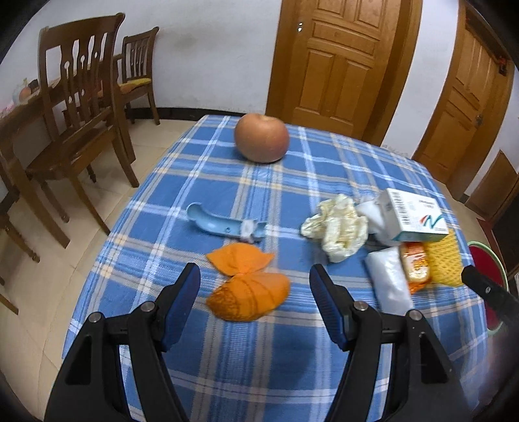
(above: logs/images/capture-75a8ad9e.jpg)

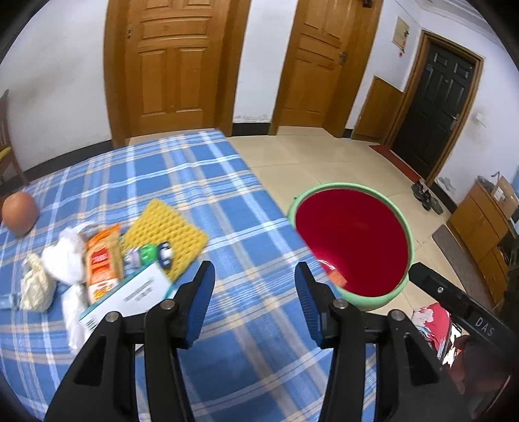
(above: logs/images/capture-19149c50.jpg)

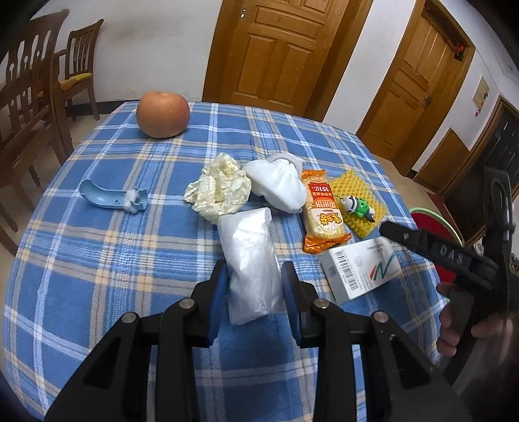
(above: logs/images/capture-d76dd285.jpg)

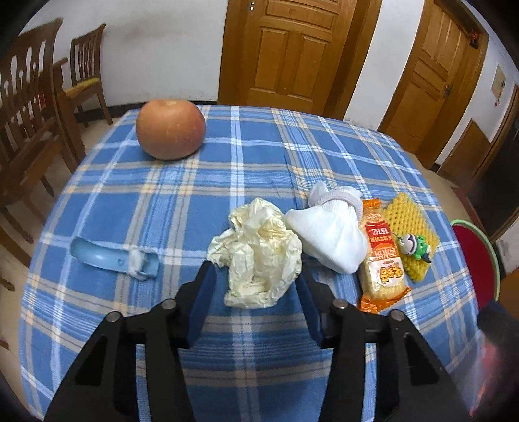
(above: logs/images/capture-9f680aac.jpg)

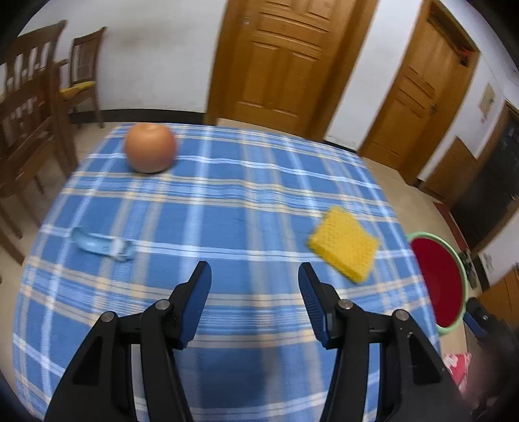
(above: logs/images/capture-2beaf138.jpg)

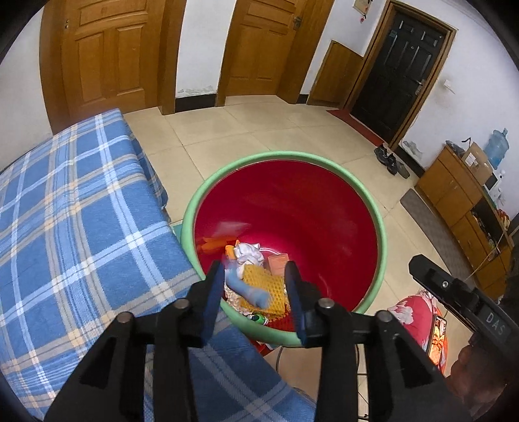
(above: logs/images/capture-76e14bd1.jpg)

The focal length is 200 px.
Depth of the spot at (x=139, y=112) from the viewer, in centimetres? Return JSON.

{"result_cm": 122.7}

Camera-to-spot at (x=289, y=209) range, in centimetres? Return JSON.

{"result_cm": 35.4}

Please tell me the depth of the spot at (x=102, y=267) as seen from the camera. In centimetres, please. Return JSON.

{"result_cm": 11.3}

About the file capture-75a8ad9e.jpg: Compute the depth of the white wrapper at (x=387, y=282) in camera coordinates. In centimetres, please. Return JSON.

{"result_cm": 14.3}

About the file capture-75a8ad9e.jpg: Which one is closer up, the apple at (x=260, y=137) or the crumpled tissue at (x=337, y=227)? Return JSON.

{"result": "crumpled tissue"}

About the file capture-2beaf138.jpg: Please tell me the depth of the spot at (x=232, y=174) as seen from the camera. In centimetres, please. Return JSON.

{"result_cm": 26.8}

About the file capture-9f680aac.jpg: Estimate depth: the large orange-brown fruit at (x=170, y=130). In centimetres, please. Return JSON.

{"result_cm": 16.1}

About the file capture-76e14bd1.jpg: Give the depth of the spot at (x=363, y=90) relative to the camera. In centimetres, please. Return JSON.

{"result_cm": 205.6}

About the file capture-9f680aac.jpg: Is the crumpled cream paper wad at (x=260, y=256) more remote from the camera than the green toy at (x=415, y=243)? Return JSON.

{"result": false}

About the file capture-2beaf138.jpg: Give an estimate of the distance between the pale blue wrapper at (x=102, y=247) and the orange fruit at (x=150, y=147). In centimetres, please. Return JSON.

{"result_cm": 12.6}

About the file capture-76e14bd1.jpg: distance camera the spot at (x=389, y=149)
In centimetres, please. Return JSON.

{"result_cm": 198.4}

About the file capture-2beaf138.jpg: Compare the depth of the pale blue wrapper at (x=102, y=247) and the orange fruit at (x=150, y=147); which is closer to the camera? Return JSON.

{"result": "pale blue wrapper"}

